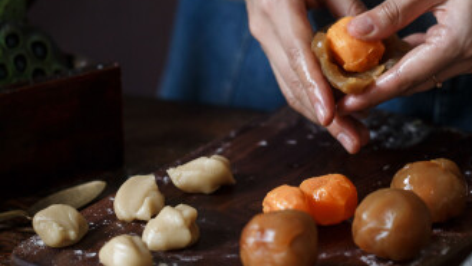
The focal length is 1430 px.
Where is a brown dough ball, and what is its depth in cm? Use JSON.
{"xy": [392, 225], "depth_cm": 84.0}
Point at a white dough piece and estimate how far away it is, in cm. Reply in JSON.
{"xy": [203, 174], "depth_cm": 95.3}
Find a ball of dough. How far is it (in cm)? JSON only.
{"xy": [280, 248], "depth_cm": 81.1}
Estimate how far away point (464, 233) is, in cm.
89.2
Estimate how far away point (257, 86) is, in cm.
125.7
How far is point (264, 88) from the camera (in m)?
1.25
